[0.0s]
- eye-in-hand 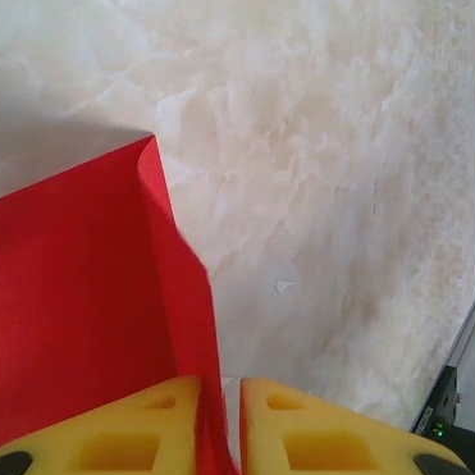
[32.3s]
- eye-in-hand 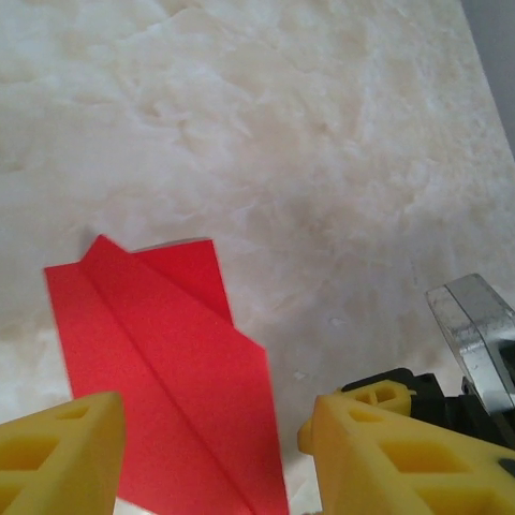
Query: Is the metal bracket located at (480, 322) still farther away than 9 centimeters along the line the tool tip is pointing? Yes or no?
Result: no
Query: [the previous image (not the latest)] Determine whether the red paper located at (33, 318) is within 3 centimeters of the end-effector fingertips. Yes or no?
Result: no
